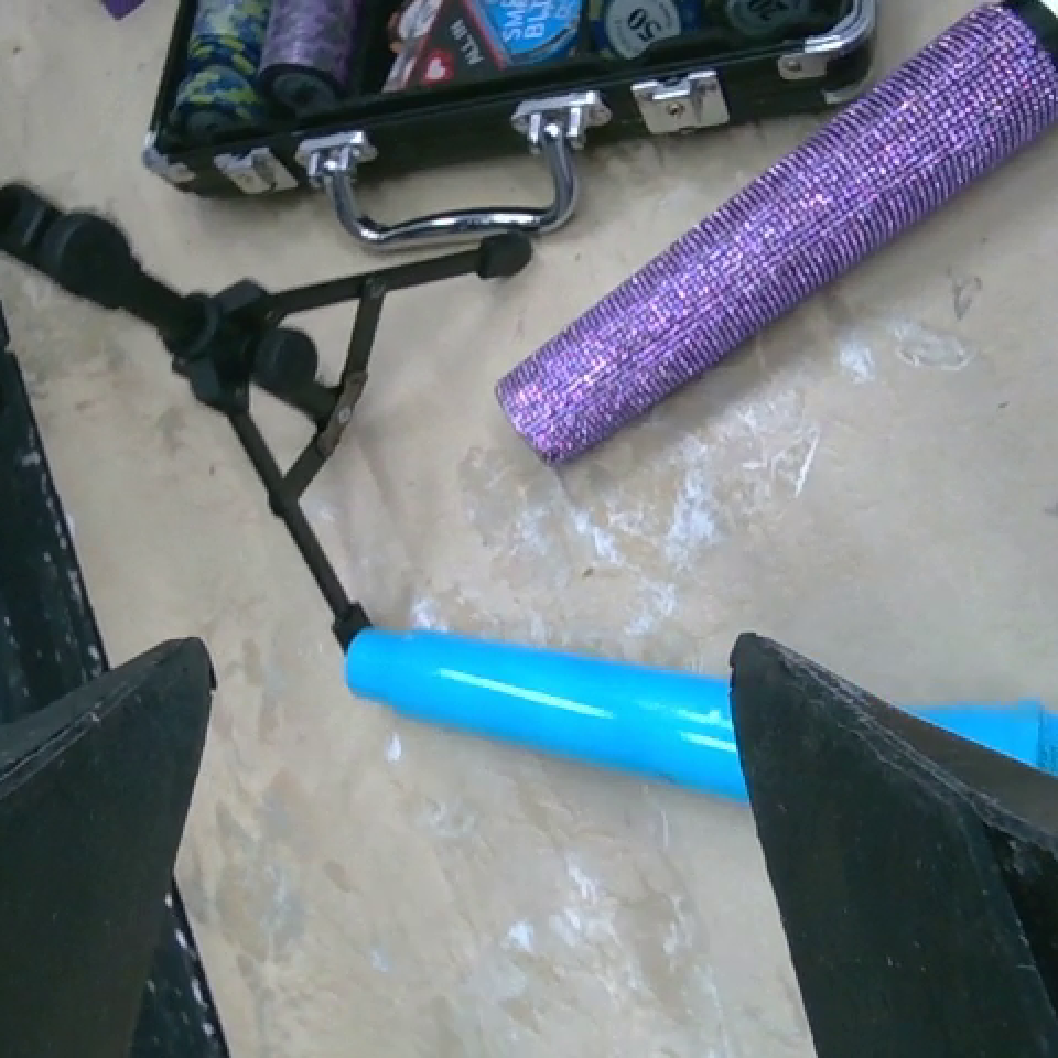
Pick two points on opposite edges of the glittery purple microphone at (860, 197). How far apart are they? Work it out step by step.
Actual size ≈ 3.9 cm
Endpoints: (817, 132), (889, 240)
Size in the image = √((889 - 817)² + (240 - 132)²) = 130 px
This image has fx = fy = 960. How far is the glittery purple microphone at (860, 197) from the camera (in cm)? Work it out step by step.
Depth = focal length · actual size / size in the image = 960 · 3.9 / 130 = 28.8 cm
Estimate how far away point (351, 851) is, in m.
0.340
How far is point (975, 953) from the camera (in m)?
0.079
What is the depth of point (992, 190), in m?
0.296
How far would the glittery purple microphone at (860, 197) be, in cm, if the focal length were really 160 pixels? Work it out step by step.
Depth = focal length · actual size / size in the image = 160 · 3.9 / 130 = 4.8 cm
